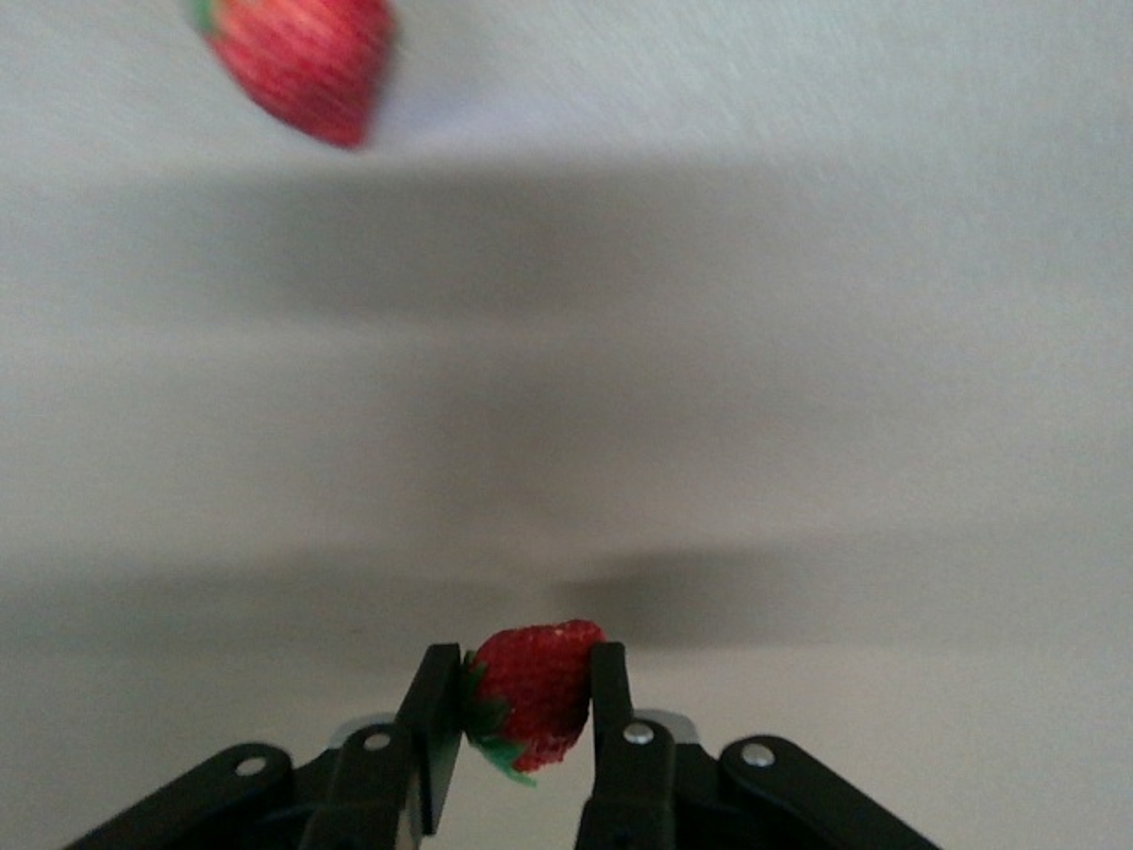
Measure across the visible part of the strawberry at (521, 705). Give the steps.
True size ≈ 3.2 cm
Edge pixels: (507, 774), (538, 625)
Size in pixels = sqrt((538 - 507)^2 + (774 - 625)^2) = 152 px
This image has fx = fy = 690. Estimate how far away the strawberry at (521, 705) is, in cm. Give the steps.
Depth = focal length * true size / size in pixels = 690 * 3.2 / 152 = 14.5 cm
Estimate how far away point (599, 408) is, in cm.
16.1
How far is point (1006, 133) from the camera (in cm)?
13.2
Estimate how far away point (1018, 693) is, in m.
0.187
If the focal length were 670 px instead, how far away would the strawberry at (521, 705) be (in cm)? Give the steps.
Depth = focal length * true size / size in pixels = 670 * 3.2 / 152 = 14.1 cm
